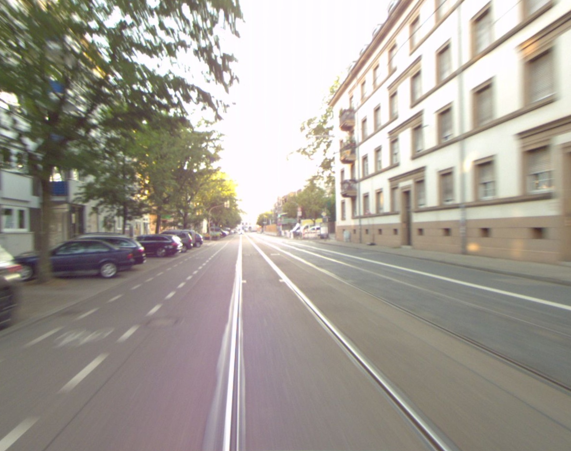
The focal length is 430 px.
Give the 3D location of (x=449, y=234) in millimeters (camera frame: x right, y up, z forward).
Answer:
(8319, -521, 23531)

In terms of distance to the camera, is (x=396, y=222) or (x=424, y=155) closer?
(x=424, y=155)

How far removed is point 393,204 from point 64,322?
85.4 feet

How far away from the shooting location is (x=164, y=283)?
14.2m

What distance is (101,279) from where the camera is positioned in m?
15.1

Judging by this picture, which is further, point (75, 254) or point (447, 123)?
point (447, 123)

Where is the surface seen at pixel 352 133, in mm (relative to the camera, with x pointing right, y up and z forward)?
(6016, 8600, 42114)

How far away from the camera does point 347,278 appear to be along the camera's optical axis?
1442 centimetres

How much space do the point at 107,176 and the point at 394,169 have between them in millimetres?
18669

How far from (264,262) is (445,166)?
34.5ft

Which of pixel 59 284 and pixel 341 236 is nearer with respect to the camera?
pixel 59 284

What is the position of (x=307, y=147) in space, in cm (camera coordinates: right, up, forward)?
(223, 925, 5294)

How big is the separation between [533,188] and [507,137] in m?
2.36

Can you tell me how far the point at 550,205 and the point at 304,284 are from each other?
915cm

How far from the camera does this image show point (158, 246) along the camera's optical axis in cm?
2621

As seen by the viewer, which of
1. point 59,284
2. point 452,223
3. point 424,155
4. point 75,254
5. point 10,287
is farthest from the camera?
point 424,155

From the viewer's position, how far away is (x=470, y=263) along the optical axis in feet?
60.2

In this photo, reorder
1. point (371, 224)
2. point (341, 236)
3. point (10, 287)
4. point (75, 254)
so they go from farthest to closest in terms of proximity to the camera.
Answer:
point (341, 236), point (371, 224), point (75, 254), point (10, 287)

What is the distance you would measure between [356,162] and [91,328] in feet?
115

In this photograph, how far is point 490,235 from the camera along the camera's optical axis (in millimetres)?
19752

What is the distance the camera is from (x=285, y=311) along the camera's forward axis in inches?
342

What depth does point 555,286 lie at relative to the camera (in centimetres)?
1250

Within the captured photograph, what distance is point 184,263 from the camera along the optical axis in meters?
22.5
